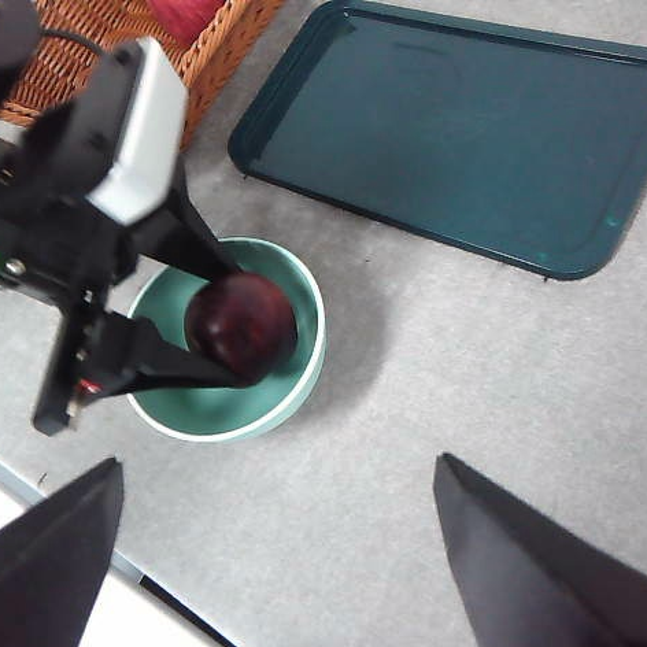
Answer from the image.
Are my jaws positioned on the left of the dark tray at column 503, row 143?
yep

Would the fingertips overshoot the teal bowl at column 189, row 414 if the gripper advanced 80 millimetres?
nope

Look at the teal bowl at column 189, row 414: is the dark tray at column 503, row 143 to its left or its right in the photo?
right

In the photo, does the dark tray at column 503, row 143 lie right or left of the plum?
right

Quick check: if the gripper pushes 80 millimetres straight ahead, do the fingertips stop short of the plum?
yep

Relative to where the teal bowl at column 189, row 414 is in the frame, is the dark tray at column 503, row 143 up or down?
up

Would the fingertips end up short of the dark tray at column 503, row 143 if the gripper moved forward exactly 160 millimetres?
yep

